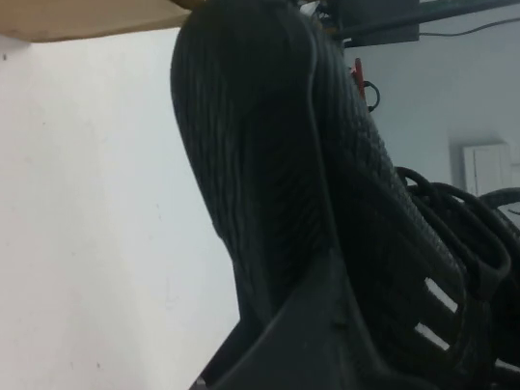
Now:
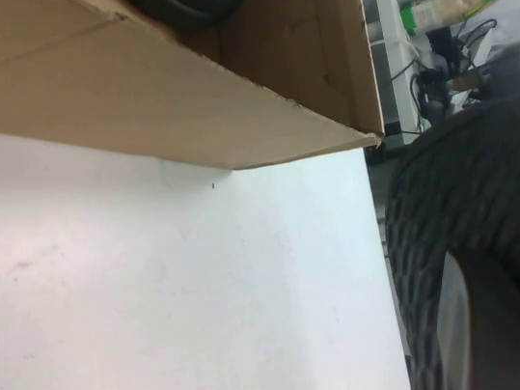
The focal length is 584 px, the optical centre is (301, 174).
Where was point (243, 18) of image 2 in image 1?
out of view
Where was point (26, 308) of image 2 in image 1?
out of view
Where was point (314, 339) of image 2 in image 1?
[130, 234]
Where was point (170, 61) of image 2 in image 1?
out of view
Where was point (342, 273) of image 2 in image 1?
[168, 171]
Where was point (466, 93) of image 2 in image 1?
[314, 4]
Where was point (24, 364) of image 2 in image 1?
out of view
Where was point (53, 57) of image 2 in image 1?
out of view
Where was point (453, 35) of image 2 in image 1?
out of view
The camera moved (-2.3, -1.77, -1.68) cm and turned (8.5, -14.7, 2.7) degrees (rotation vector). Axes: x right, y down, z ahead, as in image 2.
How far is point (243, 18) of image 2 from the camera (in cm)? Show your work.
In image 1: out of view, so can't triangulate
Depth by eye ~ 48.0 cm
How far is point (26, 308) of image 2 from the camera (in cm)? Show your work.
In image 1: out of view, so can't triangulate
Depth by eye ~ 27.0 cm
